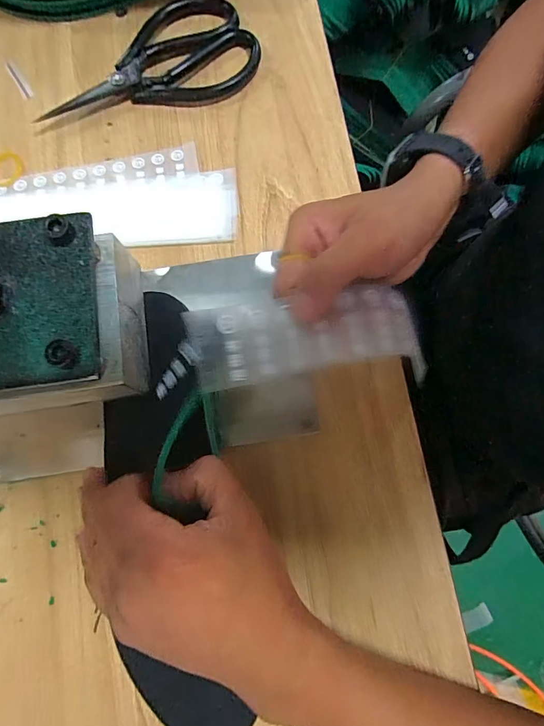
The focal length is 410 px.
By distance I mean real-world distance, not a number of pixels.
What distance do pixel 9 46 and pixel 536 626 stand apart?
144.7 cm

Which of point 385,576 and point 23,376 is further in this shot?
point 385,576

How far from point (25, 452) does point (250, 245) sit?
0.222 m

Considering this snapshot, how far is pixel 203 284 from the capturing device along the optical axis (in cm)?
31.9

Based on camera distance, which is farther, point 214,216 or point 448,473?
point 448,473

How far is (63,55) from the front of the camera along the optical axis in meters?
0.370

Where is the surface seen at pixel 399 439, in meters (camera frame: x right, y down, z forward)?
(0.091, 0.055, 0.282)

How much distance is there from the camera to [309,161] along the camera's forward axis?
335mm

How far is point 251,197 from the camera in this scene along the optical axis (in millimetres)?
328

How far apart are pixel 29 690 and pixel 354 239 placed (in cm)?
34.0

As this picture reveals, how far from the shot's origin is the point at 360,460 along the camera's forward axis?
28.4cm

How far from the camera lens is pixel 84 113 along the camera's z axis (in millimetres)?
347

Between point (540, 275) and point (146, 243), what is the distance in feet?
1.135

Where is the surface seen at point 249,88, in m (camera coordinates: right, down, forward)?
(-0.018, -0.232, 0.349)

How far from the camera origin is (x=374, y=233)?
202 mm

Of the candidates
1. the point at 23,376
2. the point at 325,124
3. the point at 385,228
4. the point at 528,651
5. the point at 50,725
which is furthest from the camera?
the point at 528,651

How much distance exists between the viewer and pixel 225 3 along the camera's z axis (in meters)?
0.360

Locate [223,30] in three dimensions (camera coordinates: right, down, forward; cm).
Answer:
(-4.1, -28.6, 35.7)

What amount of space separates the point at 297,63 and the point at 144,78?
12.9cm

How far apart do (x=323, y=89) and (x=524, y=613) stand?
1.241 m

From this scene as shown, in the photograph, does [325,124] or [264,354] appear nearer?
[264,354]

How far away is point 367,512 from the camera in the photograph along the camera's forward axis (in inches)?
10.99

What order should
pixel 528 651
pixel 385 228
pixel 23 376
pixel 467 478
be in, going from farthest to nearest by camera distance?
pixel 528 651, pixel 467 478, pixel 385 228, pixel 23 376
